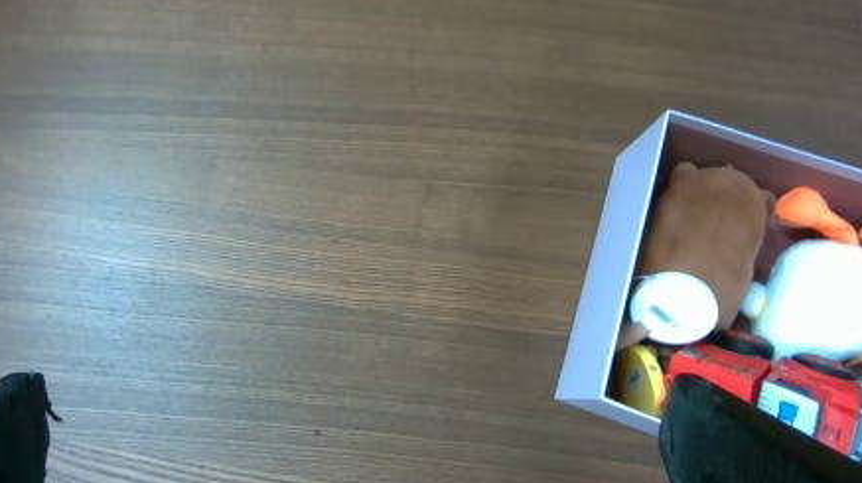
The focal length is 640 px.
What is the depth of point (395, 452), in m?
0.433
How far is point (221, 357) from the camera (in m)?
0.455
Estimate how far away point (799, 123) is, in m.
0.507
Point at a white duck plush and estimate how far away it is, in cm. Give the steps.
Position in the image: (835, 308)
Edge pixels: (826, 355), (842, 245)
Size in pixels = sqrt((842 - 826)**2 + (355 - 245)**2) = 111 px
Actual size ~ 7.0 cm
Distance from the camera = focal length * actual size / size in pixels = 640 * 7.0 / 111 = 40.4 cm
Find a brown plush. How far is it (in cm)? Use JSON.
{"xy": [703, 239], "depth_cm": 39.5}
